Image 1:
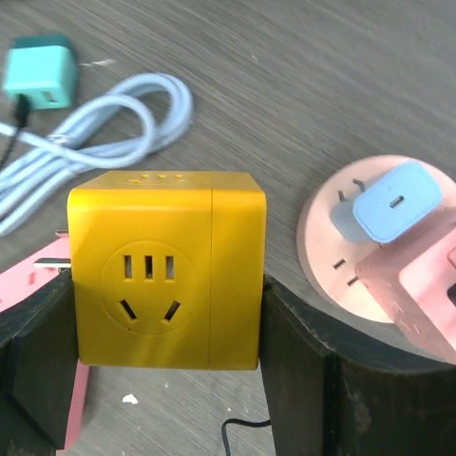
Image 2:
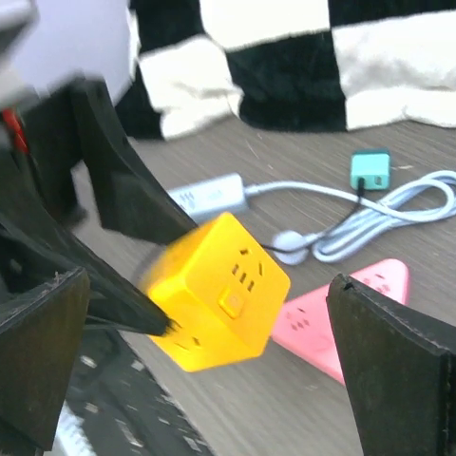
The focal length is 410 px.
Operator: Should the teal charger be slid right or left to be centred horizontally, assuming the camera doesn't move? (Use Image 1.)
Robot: right
